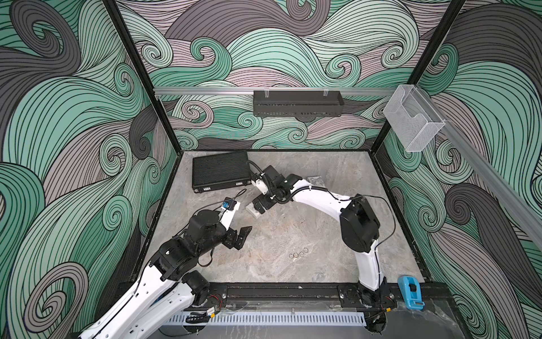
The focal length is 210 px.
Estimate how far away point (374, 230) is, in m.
0.54
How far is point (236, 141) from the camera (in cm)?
122.9
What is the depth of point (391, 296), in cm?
74.4
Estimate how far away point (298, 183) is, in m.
0.65
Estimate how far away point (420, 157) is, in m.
0.91
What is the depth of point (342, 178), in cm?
110.5
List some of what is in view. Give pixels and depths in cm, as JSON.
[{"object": "black ribbed briefcase", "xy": [210, 173], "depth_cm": 105.0}, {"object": "black base rail", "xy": [349, 293], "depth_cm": 74.8}]
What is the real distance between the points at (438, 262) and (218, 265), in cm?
87.6
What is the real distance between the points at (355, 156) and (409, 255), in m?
0.56
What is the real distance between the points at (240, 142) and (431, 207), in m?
0.97
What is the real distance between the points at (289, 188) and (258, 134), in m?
0.63
